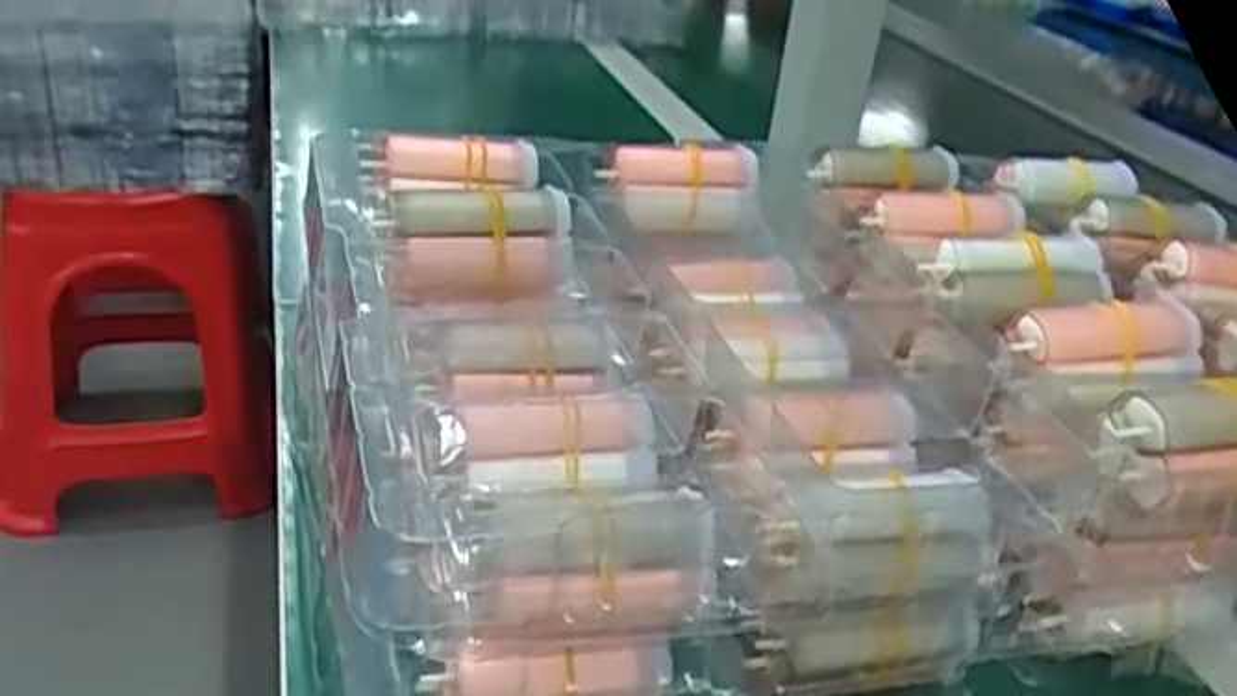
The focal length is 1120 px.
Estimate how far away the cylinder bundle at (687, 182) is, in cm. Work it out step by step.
Edge pixels: (595, 174), (759, 174)
Physical size: about 7.1 cm
Size in pixels = 759 - 595 = 164 px
Depth = focal length * physical size / size in pixels = 1120 * 7.1 / 164 = 48.5 cm
